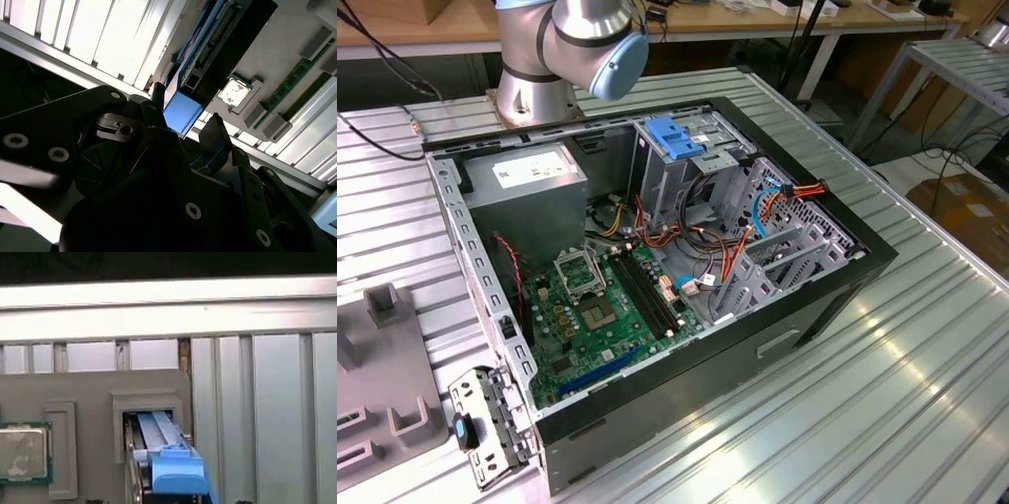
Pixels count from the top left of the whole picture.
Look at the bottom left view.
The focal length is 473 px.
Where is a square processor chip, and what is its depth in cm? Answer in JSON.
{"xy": [20, 453], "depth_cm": 27.9}
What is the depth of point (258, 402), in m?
0.304
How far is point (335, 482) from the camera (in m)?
0.307
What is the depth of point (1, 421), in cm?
28.5
